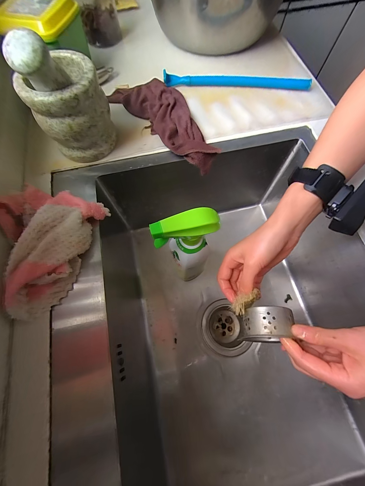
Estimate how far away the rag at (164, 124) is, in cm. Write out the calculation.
Edges: (116, 89), (211, 163)
True size ≈ 21.5 cm
Size in pixels = √((211 - 116)² + (163 - 89)²) = 120 px
Focal length ≈ 200 px
Distance = focal length × true size / size in pixels = 200 × 21.5 / 120 = 35.8 cm
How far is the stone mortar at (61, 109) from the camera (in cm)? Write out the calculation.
Edges: (50, 52), (110, 153)
True size ≈ 17.4 cm
Size in pixels = √((110 - 50)² + (153 - 52)²) = 117 px
Distance = focal length × true size / size in pixels = 200 × 17.4 / 117 = 29.7 cm
